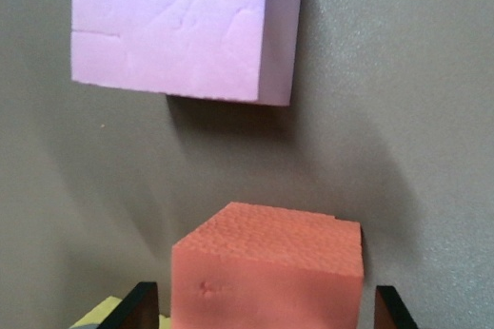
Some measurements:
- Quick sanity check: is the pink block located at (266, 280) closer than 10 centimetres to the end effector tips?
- Yep.
